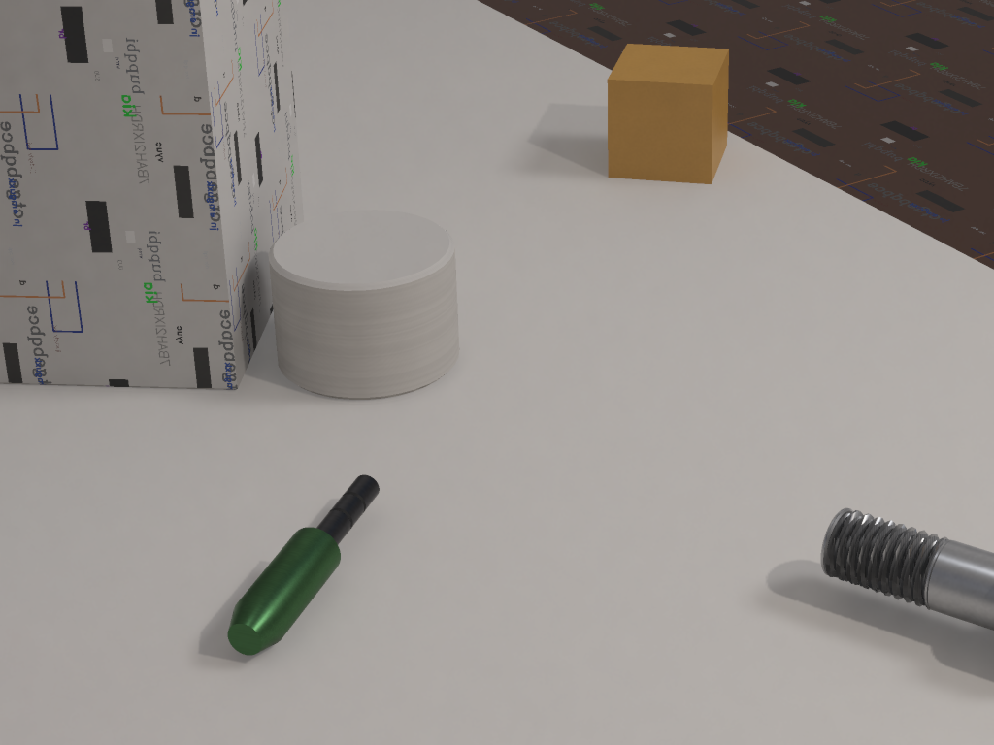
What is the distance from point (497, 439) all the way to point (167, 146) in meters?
0.109

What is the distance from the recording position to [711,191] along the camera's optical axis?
0.677 m

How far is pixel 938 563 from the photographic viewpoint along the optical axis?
457mm

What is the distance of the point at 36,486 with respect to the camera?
1.745 feet

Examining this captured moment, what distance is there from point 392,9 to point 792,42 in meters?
1.919

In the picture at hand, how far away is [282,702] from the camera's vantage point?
0.452 metres

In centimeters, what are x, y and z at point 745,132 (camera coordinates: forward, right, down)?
(244.3, 27.7, -26.8)

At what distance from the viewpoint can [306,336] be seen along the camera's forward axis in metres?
0.560

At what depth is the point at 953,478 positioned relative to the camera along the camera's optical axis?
1.713 feet

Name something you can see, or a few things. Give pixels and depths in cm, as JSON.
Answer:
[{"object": "plug", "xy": [296, 573], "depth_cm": 47.4}, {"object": "bolt", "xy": [911, 566], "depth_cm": 46.2}]

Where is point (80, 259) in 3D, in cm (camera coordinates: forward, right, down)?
(55.8, -10.6, -2.9)

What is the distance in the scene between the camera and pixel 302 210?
0.649m

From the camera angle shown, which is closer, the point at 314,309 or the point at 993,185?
the point at 314,309

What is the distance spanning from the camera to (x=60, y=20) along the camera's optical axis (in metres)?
0.528

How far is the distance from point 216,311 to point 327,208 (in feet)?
0.396

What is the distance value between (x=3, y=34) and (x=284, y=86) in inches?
4.20

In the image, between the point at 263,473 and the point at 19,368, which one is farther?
the point at 19,368

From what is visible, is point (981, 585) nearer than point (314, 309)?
Yes
